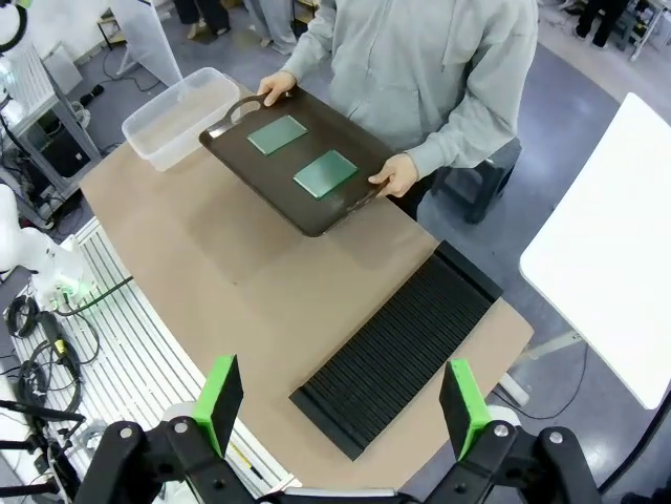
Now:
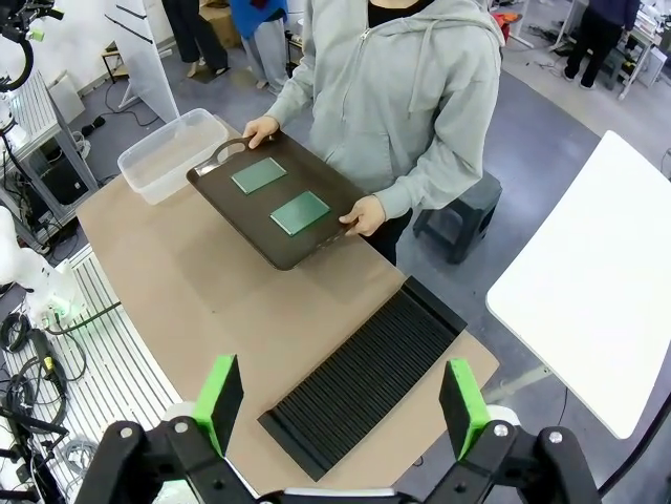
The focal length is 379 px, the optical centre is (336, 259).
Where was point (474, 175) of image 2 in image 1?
[509, 132]
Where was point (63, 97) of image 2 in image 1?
[59, 67]
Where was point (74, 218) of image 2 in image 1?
[78, 191]
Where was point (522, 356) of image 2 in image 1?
[542, 318]
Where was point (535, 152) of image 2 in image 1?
[549, 110]
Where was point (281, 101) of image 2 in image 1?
[297, 55]
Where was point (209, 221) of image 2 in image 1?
[222, 186]
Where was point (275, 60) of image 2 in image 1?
[279, 17]
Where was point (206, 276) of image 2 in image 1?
[223, 245]
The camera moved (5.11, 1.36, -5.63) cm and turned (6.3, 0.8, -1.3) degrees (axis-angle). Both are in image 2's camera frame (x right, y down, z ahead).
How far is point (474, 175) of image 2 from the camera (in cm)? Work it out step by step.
Same point in image 1: (509, 132)
Lens distortion: too large to triangulate
Depth ≈ 82.1 cm
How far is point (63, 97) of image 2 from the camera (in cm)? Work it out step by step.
Same point in image 1: (59, 67)
Lens distortion: too large to triangulate
Depth ≈ 239.1 cm
